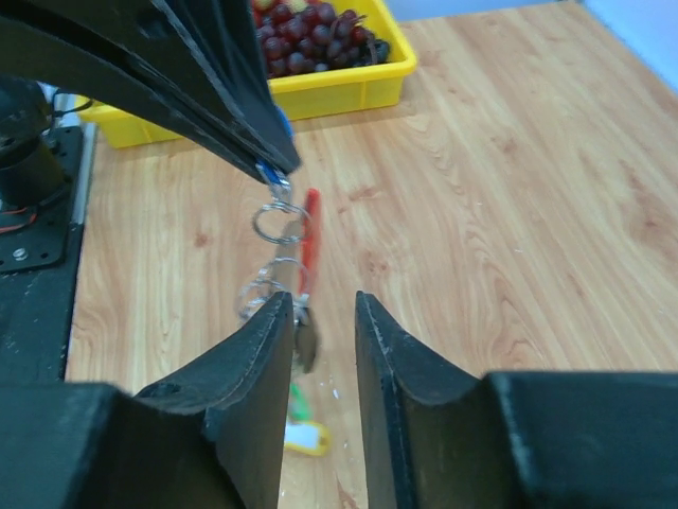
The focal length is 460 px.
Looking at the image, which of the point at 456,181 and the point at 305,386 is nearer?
the point at 305,386

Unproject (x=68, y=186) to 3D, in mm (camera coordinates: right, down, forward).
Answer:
(-283, -71, 464)

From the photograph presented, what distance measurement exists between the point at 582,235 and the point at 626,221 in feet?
0.177

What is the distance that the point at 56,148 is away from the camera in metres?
0.492

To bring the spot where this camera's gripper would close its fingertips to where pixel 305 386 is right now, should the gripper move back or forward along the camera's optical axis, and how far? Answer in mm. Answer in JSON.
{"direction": "forward", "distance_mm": 208}

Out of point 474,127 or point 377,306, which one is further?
point 474,127

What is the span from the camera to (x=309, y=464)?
324mm

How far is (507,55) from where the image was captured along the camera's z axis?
619 millimetres

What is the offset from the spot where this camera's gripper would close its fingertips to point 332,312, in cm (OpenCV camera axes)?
(0.4, 3.3, 24.6)

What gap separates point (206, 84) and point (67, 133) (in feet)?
1.574

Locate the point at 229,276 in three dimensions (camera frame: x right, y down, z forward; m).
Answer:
(-0.101, 0.020, 0.416)

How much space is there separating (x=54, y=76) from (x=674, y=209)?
0.540 meters

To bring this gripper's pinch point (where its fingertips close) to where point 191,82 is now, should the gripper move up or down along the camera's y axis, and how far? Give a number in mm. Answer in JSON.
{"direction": "up", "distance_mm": 68}

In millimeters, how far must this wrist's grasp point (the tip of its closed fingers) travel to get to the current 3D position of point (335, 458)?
220

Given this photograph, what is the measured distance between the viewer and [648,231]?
44.7 centimetres

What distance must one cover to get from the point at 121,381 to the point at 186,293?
0.090 m

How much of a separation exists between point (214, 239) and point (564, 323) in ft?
1.064

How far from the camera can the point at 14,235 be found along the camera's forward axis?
0.431m

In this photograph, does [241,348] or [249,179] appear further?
[249,179]

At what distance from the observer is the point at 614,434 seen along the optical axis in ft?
0.105

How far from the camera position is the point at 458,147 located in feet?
1.686

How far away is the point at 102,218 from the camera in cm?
45.5

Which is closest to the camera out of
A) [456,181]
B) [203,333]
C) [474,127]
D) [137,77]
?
[137,77]

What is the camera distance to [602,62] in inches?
24.12

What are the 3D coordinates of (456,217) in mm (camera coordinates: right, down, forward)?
(116, -36, 455)

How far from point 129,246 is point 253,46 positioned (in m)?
0.327

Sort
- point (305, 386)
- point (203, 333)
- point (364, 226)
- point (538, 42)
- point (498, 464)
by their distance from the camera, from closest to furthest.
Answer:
point (498, 464) < point (305, 386) < point (203, 333) < point (364, 226) < point (538, 42)
